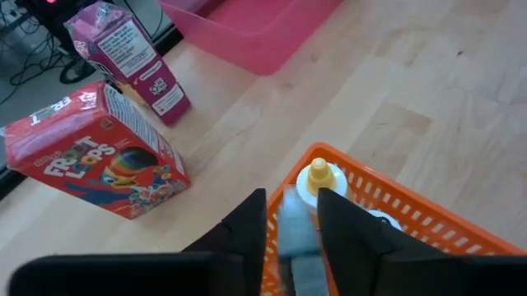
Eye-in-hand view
From the wrist camera view, how far is the yellow-capped bottle at pixel (318,179) from the fingertips? I need it in mm.
23
